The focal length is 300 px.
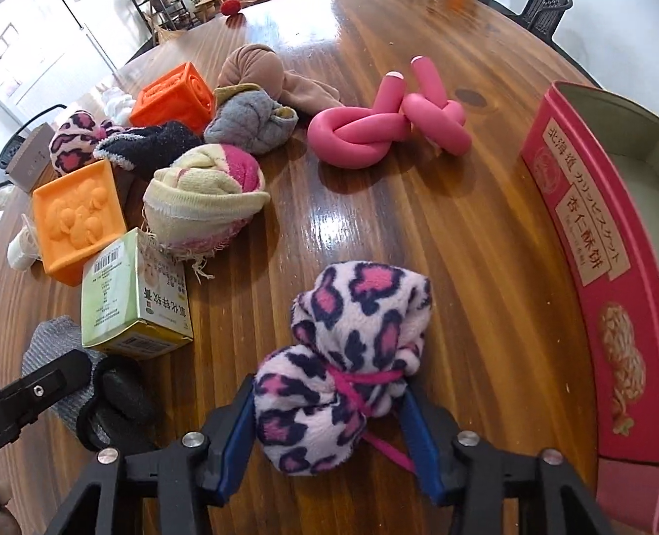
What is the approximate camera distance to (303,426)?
8.0cm

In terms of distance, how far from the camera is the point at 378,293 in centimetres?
9.1

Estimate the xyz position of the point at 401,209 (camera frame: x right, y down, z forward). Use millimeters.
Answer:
(34, -28, 137)

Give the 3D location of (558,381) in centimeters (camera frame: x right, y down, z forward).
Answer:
(9.8, 4.5, 9.4)

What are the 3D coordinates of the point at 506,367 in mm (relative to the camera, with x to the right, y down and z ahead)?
(71, 38, 101)

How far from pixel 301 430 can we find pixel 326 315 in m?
0.04

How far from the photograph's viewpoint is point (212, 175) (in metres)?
0.12

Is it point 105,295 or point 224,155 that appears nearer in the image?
point 105,295

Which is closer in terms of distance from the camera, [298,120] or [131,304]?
[131,304]

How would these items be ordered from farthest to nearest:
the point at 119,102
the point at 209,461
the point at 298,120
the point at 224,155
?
the point at 119,102 → the point at 298,120 → the point at 224,155 → the point at 209,461

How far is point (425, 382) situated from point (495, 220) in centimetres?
8.3

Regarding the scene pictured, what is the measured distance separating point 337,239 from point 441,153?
0.255ft

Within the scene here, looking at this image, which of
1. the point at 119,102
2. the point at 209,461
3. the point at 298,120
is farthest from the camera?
the point at 119,102

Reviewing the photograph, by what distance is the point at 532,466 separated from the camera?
5.5 centimetres

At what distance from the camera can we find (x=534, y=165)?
0.433 feet

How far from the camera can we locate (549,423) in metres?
0.09

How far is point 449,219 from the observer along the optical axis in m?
0.13

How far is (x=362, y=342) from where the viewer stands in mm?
86

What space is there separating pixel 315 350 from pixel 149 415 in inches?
3.48

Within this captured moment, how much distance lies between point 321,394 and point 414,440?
1.29 inches

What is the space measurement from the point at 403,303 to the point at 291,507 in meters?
0.09

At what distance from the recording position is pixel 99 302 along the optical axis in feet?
0.34

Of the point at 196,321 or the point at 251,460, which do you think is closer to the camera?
the point at 251,460
